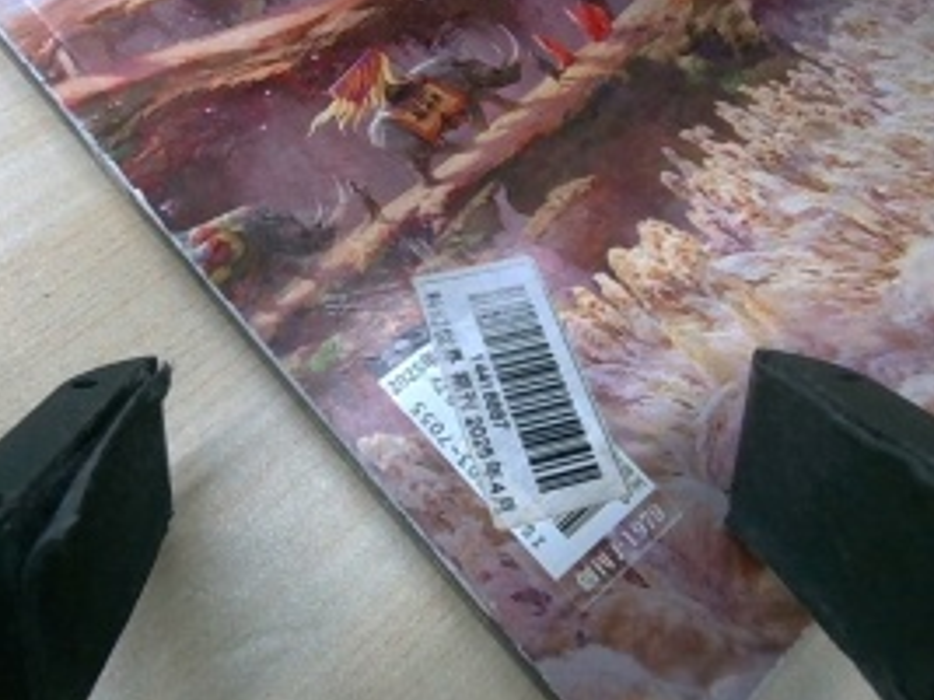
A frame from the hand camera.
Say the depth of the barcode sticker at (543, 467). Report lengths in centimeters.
10.2cm
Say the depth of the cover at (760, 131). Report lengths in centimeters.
13.3cm
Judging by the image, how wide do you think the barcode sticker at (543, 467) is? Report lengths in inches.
0.7in
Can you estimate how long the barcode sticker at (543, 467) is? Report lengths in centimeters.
3.9cm
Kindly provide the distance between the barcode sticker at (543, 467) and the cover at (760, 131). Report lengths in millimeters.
77mm
